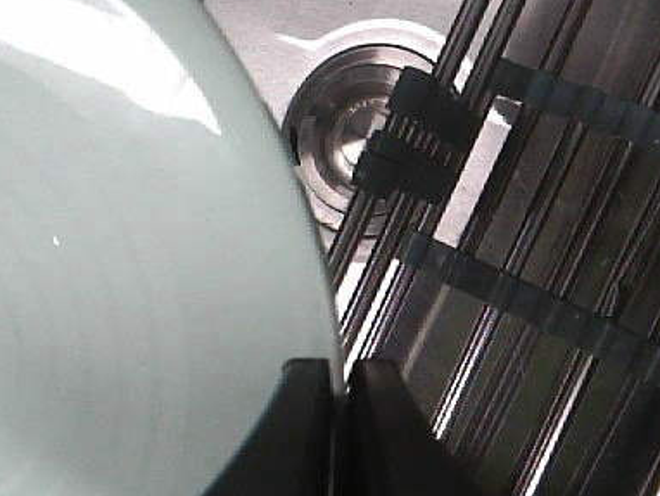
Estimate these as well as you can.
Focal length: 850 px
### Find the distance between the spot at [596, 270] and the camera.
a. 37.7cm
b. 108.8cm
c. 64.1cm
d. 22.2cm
a

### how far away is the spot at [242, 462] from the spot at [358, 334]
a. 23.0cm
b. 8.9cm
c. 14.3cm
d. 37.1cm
a

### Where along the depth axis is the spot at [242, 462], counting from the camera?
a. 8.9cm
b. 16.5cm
a

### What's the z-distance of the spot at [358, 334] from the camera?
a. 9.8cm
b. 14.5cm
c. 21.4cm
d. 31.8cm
d

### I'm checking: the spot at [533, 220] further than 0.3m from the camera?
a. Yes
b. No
a

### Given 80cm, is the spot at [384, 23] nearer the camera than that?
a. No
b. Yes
b

